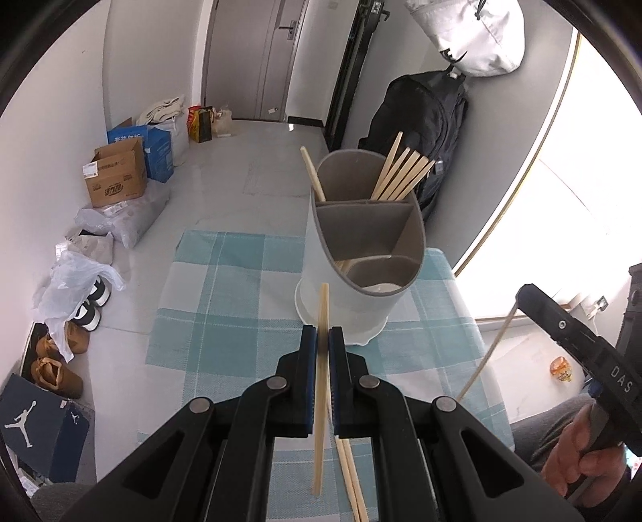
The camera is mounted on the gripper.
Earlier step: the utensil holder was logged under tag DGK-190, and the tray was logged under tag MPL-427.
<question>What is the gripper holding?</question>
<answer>It is holding a light wooden chopstick between its jaws.</answer>
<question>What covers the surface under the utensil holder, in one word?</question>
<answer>Cloth</answer>
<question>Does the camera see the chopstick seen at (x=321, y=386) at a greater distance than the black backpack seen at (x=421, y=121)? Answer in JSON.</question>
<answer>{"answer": false}</answer>
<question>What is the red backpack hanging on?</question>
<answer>The backpack is black, not red, and it hangs against the grey wall.</answer>
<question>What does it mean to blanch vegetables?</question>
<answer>Boil briefly, then cool in ice water</answer>
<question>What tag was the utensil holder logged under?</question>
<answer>The utensil holder was logged under tag DGK-190.</answer>
